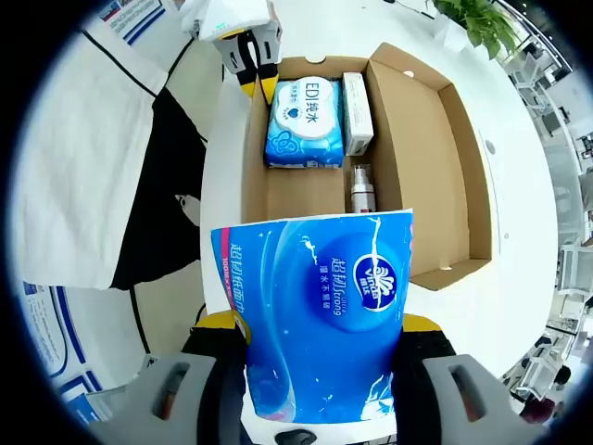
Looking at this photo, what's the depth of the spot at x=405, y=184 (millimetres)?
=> Around 182 mm.
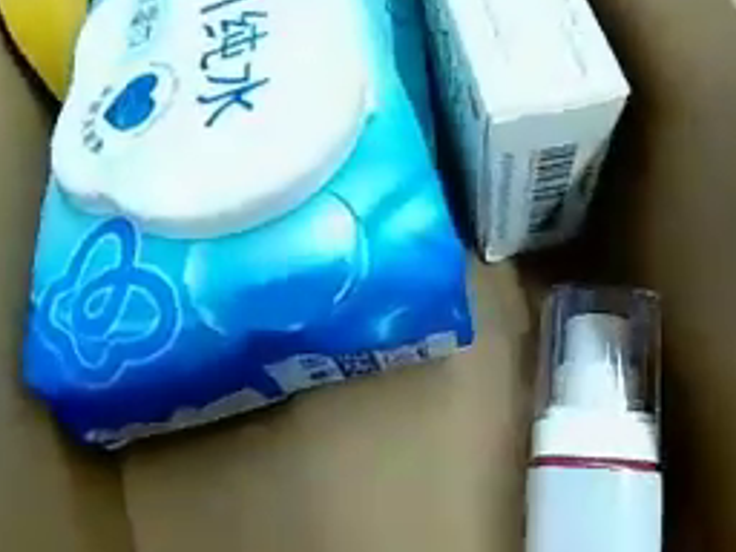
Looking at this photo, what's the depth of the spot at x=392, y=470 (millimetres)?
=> Around 144 mm.
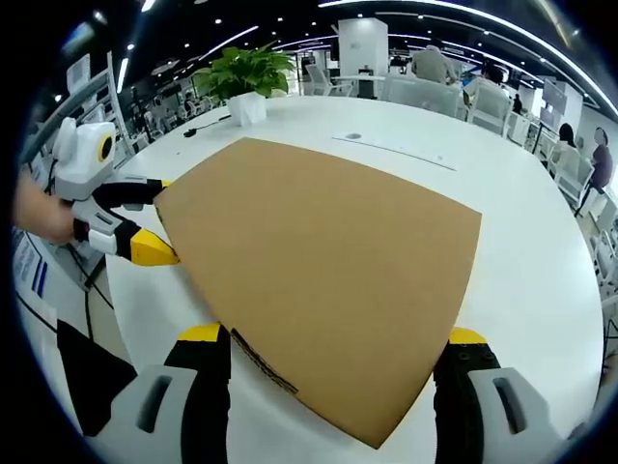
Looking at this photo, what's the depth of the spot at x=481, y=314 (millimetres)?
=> Around 152 mm.
